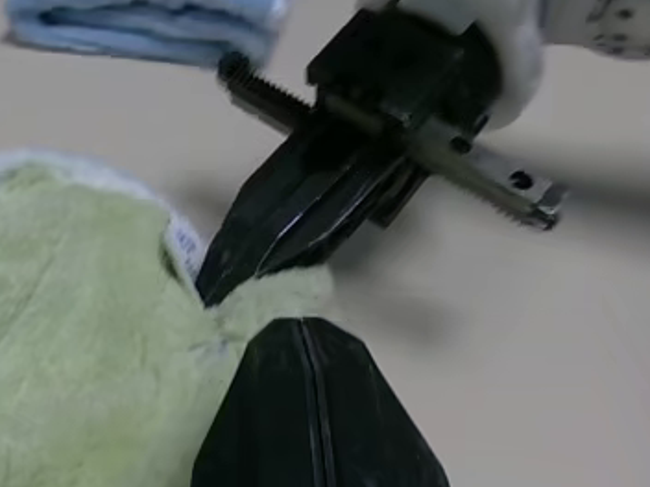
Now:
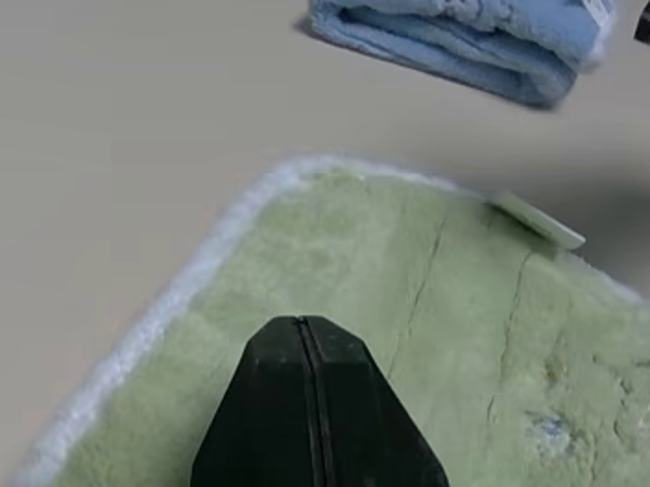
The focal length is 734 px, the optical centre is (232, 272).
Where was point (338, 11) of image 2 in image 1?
[38, 16]
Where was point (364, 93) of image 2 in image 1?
[76, 91]
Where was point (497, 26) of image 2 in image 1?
[186, 2]
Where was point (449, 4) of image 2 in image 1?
out of view
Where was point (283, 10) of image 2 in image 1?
out of view
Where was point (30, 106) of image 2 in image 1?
out of view
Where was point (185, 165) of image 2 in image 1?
out of view
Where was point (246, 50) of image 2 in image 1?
out of view
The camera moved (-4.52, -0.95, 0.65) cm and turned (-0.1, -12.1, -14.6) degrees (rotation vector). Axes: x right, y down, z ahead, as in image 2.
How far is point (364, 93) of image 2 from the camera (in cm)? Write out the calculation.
Same point in image 1: (76, 91)
Lens distortion: small
With the camera's turn undone = (76, 91) rotated by (0.1, 12.1, 14.6) degrees = (281, 79)
Disparity in x = 281 - 364 = -83 px
Pixels from centre = 281 - 232 = 49 px
Depth = (focal length * move right - pixels from centre * move ahead) / disparity = (734 * (-4.52) - 49 * 0.65) / (-83) = (-3317.68 - 31.85) / (-83) = -3349.53 / (-83) = 40.4 cm
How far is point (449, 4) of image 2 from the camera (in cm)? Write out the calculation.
Same point in image 1: out of view, so can't triangulate
Depth: about 40.4 cm
